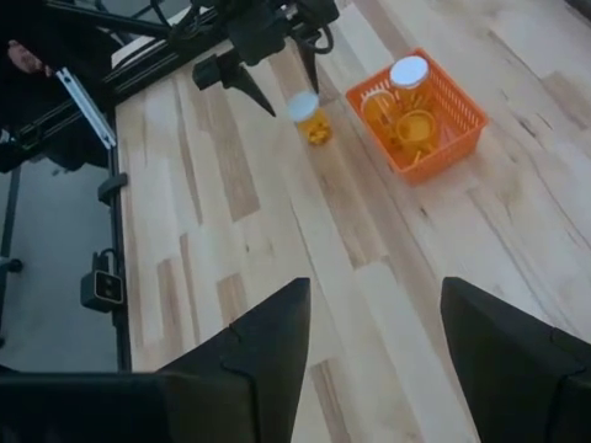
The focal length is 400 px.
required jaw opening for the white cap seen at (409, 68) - 1.7 inches
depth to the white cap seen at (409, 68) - 18.6 inches
